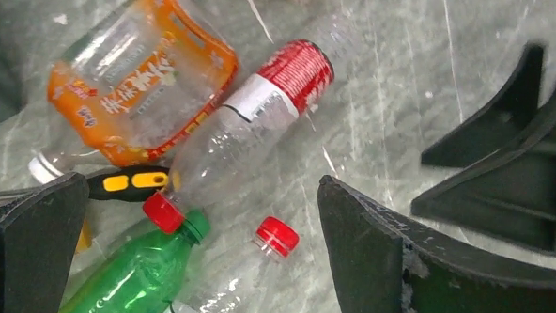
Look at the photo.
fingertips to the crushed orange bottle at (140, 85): 20.1cm
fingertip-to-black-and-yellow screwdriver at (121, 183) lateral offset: left 7.5cm
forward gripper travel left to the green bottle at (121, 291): 1.6cm
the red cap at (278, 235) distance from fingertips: 17.8cm
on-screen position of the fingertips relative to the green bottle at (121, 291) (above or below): above
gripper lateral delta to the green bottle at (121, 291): left 6.4cm
